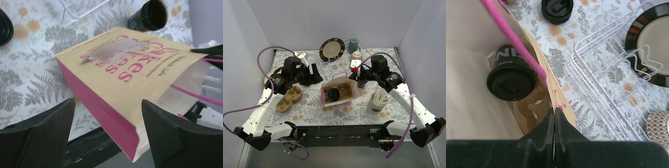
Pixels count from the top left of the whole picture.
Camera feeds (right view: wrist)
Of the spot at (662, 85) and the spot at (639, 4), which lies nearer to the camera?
spot at (662, 85)

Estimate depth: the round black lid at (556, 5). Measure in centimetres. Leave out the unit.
48.4

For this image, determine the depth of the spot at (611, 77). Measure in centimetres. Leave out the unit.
50.7

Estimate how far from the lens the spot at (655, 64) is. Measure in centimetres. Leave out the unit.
47.4

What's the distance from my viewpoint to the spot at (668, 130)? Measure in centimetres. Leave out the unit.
42.5

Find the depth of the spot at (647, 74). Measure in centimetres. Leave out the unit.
49.8

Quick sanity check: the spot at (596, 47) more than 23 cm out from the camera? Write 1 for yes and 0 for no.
1

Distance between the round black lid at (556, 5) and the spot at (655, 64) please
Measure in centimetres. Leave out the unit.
32.9

